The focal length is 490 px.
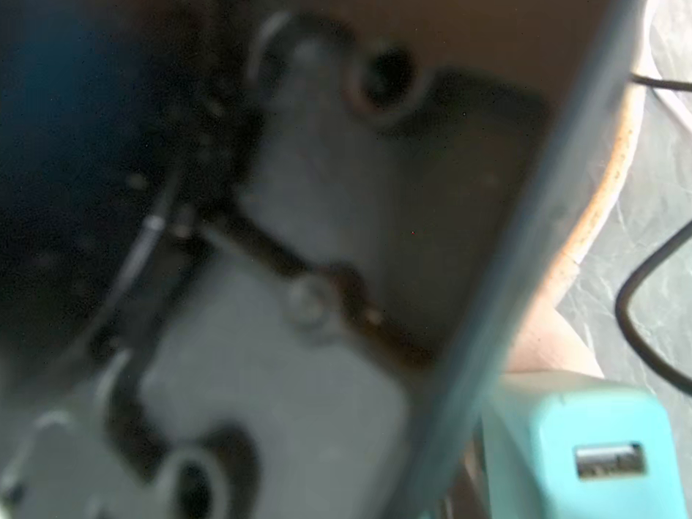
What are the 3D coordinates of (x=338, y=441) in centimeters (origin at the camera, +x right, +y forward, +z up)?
(0.0, 3.7, -1.2)

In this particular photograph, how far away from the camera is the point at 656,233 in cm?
16.9

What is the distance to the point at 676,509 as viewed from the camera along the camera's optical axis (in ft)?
0.29

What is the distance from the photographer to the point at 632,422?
90 mm

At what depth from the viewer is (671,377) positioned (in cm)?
16.3

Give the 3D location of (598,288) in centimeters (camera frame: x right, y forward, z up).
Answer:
(8.6, 16.7, -0.8)

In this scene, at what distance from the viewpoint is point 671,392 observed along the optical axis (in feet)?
0.53

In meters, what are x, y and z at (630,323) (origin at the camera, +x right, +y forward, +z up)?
(0.095, 0.166, -0.019)

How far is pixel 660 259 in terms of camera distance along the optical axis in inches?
6.59

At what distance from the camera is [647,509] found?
8.8 cm

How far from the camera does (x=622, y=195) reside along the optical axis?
171 millimetres

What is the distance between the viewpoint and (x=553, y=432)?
9.1cm
